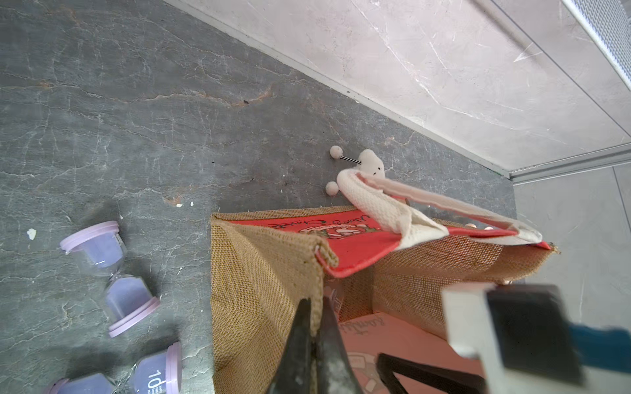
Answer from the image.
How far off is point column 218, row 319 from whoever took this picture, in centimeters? 26
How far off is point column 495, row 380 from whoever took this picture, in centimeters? 10
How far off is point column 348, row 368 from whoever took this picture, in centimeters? 6
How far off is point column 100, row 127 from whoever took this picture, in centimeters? 26
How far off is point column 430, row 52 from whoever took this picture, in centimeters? 37
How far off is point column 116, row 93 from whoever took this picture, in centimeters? 28
